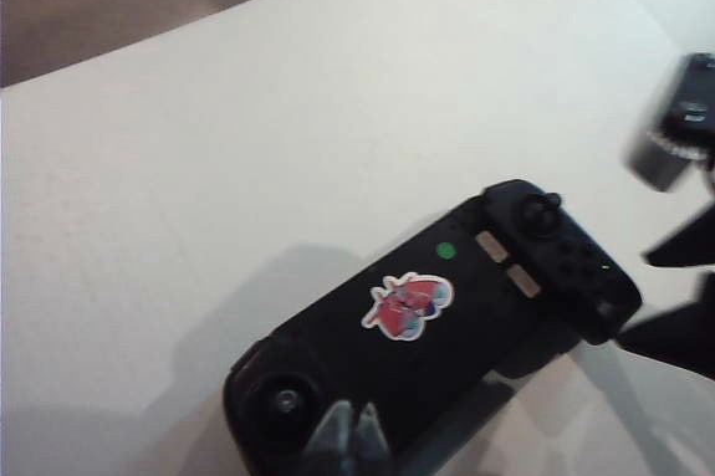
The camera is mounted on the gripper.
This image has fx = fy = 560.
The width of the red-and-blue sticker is 3.7 cm.
